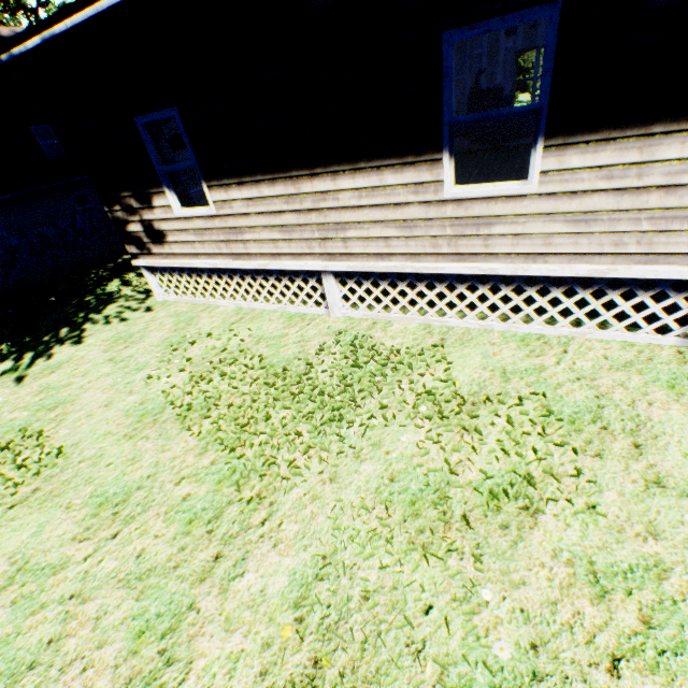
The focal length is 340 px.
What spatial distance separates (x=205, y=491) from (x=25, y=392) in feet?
15.8

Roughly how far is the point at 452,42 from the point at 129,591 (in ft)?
19.9

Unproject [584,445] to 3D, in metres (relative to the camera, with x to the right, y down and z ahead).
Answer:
(2.39, 1.01, 3.42)

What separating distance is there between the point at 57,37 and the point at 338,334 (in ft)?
16.6

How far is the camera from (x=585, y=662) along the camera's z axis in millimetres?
2199

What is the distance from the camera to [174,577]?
3068 millimetres

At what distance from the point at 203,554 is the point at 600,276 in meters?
5.19

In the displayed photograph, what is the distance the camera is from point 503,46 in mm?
10531

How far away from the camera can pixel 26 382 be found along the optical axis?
639 centimetres

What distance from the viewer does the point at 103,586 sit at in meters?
3.12

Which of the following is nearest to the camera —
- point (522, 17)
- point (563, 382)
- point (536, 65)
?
point (522, 17)

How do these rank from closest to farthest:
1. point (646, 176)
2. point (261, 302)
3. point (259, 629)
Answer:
point (259, 629), point (646, 176), point (261, 302)

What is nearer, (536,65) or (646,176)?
(646,176)

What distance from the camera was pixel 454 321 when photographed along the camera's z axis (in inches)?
214

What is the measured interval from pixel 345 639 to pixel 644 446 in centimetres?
320

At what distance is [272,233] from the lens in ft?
19.2

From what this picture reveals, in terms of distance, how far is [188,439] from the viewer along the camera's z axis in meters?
4.45

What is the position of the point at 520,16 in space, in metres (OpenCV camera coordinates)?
(1.64, -3.03, 3.18)

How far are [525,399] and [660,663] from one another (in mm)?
2312

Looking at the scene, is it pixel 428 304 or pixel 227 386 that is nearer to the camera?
pixel 227 386

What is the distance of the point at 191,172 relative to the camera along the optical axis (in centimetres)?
2283

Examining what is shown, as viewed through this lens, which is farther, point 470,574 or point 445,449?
point 445,449

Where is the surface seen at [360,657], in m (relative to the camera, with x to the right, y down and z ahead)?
(0.12, 2.17, 2.39)
